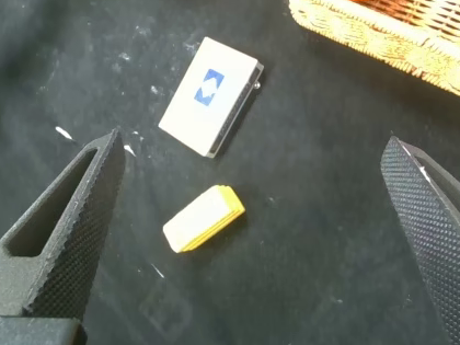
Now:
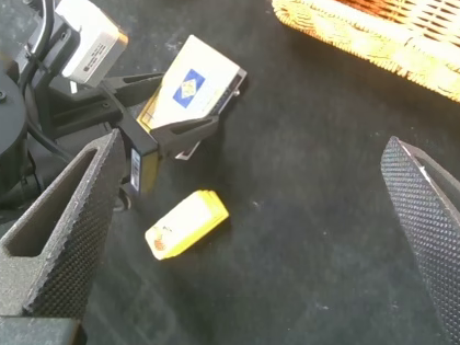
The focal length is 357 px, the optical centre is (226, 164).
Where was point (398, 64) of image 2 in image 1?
[412, 64]
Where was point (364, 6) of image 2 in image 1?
[379, 8]
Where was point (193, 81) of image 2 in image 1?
[213, 80]
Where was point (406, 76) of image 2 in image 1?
[421, 76]
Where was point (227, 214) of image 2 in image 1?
[243, 209]
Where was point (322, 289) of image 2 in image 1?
[336, 283]
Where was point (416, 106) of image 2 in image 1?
[430, 106]
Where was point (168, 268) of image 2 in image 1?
[184, 262]
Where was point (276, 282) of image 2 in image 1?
[291, 275]
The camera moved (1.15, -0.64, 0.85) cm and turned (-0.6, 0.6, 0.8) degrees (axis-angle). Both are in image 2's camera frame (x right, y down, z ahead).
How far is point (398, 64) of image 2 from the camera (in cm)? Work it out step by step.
Same point in image 1: (412, 64)
Lens distortion: small
Corrected for the turn = (412, 64) rotated by (0.6, -0.6, -0.8) degrees = (406, 58)
Shift in x = 406 - 398 = 8 px, too small to triangulate
Depth by eye ≈ 24.9 cm
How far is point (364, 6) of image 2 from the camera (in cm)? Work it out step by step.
Same point in image 1: (379, 8)
Lens distortion: small
Corrected for the turn = (379, 8) rotated by (0.6, -0.6, -0.8) degrees = (373, 2)
Shift in x = 373 - 364 = 9 px, too small to triangulate
Depth by eye ≈ 27.7 cm
